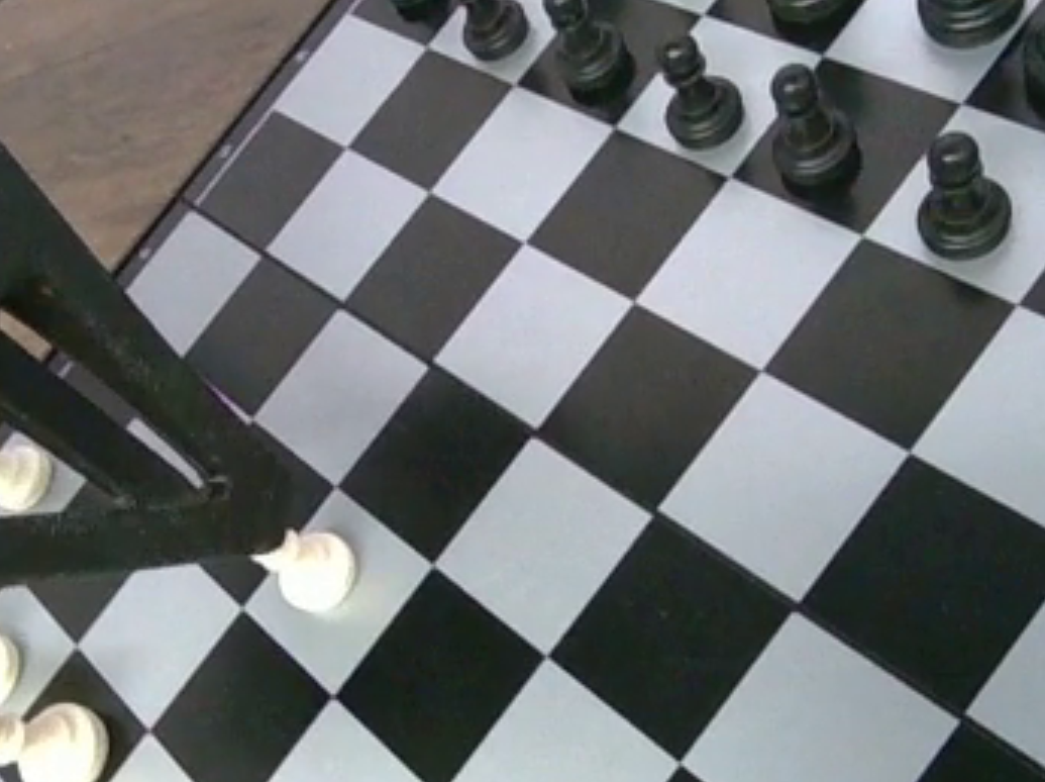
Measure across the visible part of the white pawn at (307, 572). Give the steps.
Real size ~ 1.6 cm
Edges: (283, 592), (345, 543)
Size in the image = sqrt((345 - 283)**2 + (592 - 543)**2) = 79 px
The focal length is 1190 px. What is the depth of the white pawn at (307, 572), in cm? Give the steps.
Distance = focal length * real size / size in the image = 1190 * 1.6 / 79 = 24.1 cm
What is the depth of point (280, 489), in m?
0.207
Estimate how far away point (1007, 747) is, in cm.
17.6
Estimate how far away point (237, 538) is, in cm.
19.9
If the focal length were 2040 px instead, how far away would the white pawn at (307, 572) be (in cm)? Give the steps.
Distance = focal length * real size / size in the image = 2040 * 1.6 / 79 = 41.3 cm
